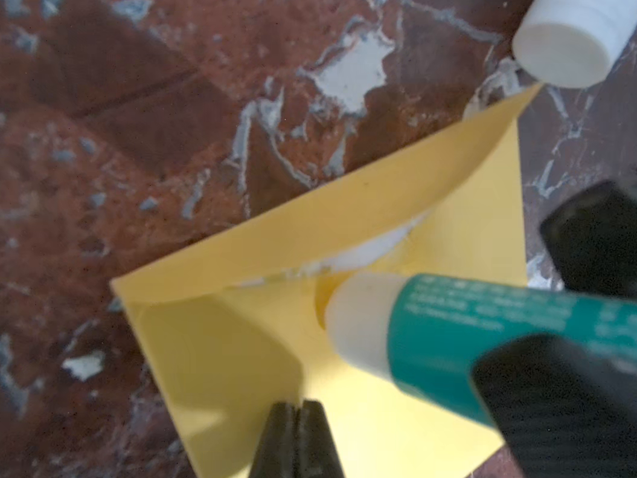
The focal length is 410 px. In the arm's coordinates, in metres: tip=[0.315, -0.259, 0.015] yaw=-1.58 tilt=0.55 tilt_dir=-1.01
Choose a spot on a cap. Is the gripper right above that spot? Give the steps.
Cap: pixel (581, 14)
Where the gripper would land: (288, 410)
Offset right in the picture ≈ 0.066 m
Offset up in the picture ≈ 0.087 m
Picture right, in the arm's axes = (cos(yaw), sin(yaw)) = (cos(-1.58), sin(-1.58)) = (-0.009, -1.000)
Picture up, in the arm's axes = (-sin(yaw), cos(yaw)) = (1.000, -0.009)
Move = offset right × picture right + offset up × picture up = 0.066 × (-0.009, -1.000) + 0.087 × (1.000, -0.009) = (0.086, -0.067) m
New position = tip + move = (0.315, -0.259) + (0.086, -0.067) = (0.401, -0.326) m
Length of the move = √(0.086² + (-0.067)²) = 0.109 m
Lined up (within 0.02 m)? 0.109 ≥ 0.02, so no
